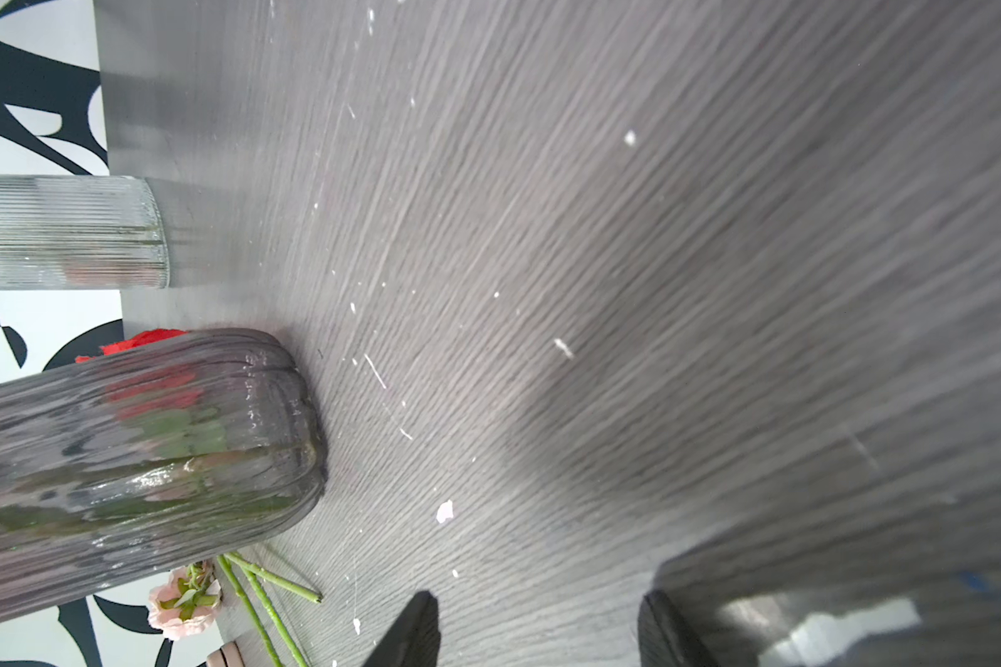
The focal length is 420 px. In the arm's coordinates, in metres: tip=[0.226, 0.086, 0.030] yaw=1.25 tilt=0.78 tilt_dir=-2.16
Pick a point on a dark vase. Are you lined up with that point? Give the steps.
Dark vase: at (143, 459)
Spot straight below the gripper: (590, 570)
Offset right in the image ≈ -0.161 m
Offset up in the image ≈ -0.001 m
Image right, in the arm's axes = (cos(yaw), sin(yaw)) = (cos(1.25), sin(1.25)) = (0.315, 0.949)
Image up, in the arm's axes = (-sin(yaw), cos(yaw)) = (-0.949, 0.315)
Move = offset right × image right + offset up × image up = -0.161 × (0.315, 0.949) + (-0.001) × (-0.949, 0.315) = (-0.050, -0.153) m
New position = tip + move = (0.226, 0.086) + (-0.050, -0.153) = (0.176, -0.067) m
Distance to move = √((-0.050)² + (-0.153)²) = 0.161 m
Lined up (within 0.02 m)? 0.161 ≥ 0.02, so no
